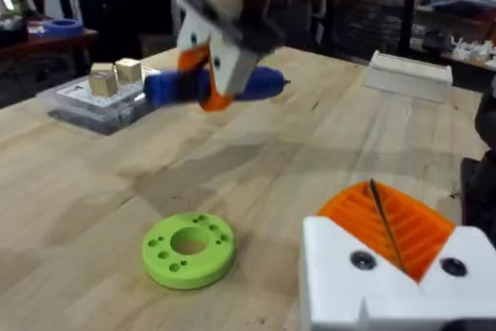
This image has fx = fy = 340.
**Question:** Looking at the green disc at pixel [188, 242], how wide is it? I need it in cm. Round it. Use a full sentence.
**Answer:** Measured across, the green disc at pixel [188, 242] comes to 8 centimetres.

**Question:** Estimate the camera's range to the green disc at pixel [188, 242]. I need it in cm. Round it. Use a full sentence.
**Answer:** The distance from the camera to the green disc at pixel [188, 242] is 35 centimetres.

